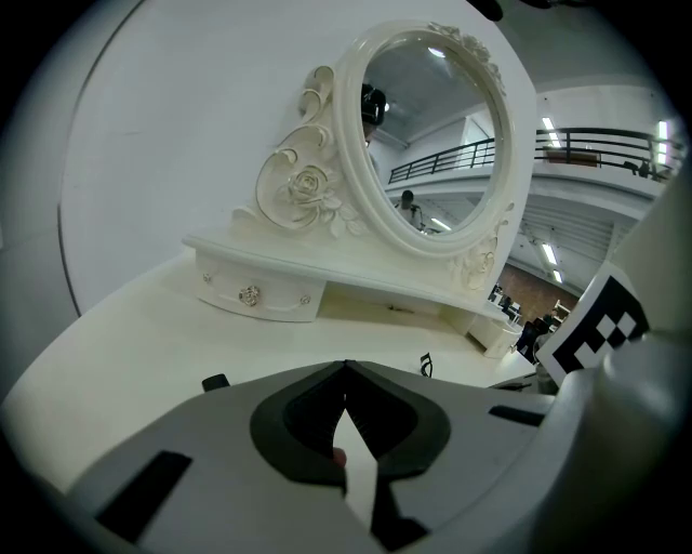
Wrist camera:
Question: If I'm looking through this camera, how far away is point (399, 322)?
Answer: Estimated at 33.1 cm.

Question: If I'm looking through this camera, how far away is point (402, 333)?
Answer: Estimated at 29.3 cm.

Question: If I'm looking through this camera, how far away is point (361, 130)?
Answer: Estimated at 22.1 cm.

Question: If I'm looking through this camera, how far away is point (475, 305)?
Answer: Estimated at 30.4 cm.

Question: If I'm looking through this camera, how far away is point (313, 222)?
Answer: Estimated at 27.7 cm.

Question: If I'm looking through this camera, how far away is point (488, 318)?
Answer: Estimated at 32.0 cm.

